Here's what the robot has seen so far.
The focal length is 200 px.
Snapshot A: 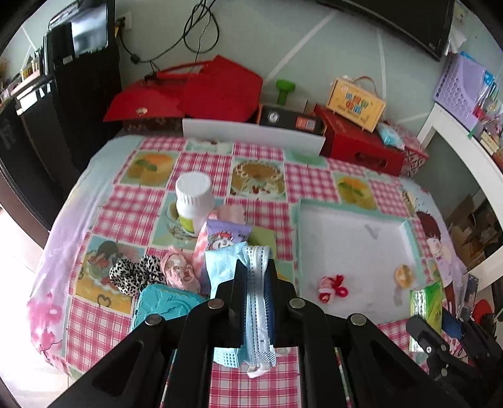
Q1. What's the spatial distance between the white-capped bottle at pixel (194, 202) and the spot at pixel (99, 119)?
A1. 597 millimeters

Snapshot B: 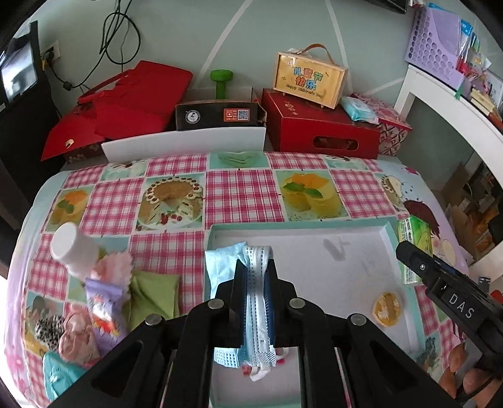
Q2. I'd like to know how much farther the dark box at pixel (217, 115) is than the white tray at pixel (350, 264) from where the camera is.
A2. 135 millimeters

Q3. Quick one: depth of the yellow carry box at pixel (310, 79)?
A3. 470 millimeters

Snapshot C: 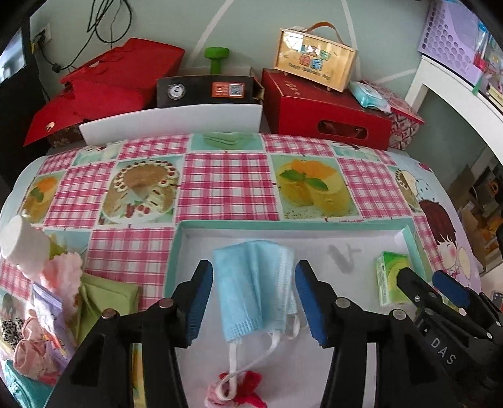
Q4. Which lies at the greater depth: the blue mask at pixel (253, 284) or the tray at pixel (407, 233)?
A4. the tray

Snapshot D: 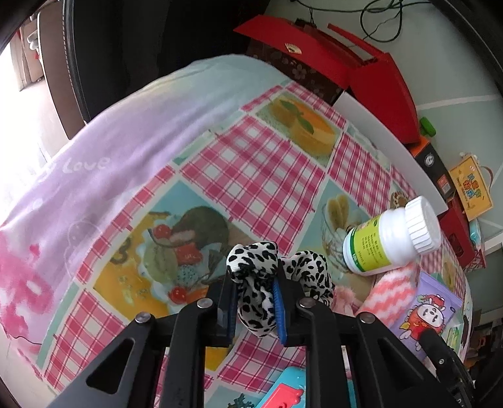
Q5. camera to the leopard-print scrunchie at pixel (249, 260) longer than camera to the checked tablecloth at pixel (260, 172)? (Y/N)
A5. N

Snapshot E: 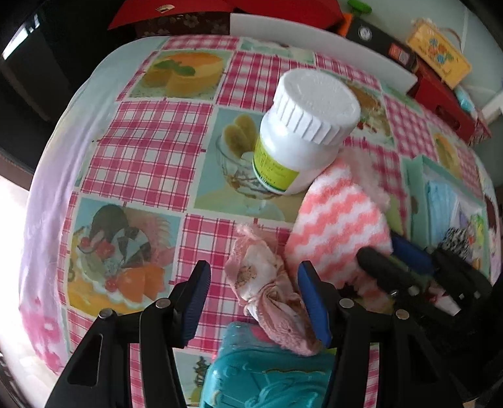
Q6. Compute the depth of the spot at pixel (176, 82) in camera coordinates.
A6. 203 millimeters

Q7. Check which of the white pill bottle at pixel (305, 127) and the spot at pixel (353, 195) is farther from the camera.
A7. the spot at pixel (353, 195)

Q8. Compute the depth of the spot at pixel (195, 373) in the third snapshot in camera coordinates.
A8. 124 millimeters

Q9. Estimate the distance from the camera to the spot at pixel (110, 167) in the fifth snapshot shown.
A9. 164 millimeters

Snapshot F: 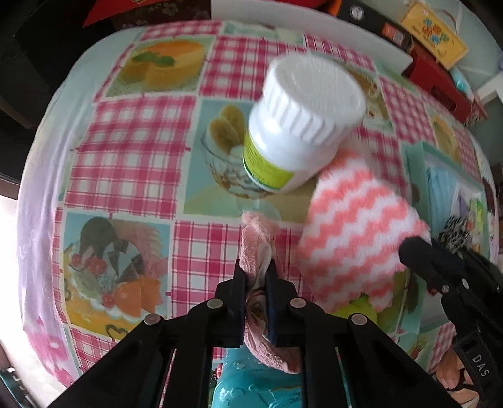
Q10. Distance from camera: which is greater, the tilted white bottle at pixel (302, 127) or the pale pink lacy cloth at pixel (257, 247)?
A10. the pale pink lacy cloth

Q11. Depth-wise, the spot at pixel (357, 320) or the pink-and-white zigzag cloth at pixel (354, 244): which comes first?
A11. the spot at pixel (357, 320)

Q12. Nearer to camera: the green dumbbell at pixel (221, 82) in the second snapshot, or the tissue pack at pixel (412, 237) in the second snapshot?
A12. the tissue pack

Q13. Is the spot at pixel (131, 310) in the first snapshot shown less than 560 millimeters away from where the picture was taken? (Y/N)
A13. Y

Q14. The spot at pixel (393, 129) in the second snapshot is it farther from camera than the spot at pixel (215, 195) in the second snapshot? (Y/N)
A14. Y

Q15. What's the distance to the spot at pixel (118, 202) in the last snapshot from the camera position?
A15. 145 millimeters

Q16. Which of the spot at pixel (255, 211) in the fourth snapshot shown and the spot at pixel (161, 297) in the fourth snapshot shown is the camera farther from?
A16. the spot at pixel (255, 211) in the fourth snapshot shown

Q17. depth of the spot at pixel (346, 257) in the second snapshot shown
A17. 266 millimeters

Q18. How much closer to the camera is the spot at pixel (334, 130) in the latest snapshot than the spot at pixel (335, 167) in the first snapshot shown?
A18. 414 millimeters

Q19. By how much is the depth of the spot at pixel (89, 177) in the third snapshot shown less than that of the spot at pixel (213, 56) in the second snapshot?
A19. 264 millimeters

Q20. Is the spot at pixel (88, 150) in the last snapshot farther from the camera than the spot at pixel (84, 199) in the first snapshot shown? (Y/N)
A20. N

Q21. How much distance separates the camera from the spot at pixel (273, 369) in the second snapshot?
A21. 168 millimeters

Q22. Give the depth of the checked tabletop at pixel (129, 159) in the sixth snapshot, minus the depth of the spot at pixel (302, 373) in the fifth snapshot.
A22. 85 millimeters

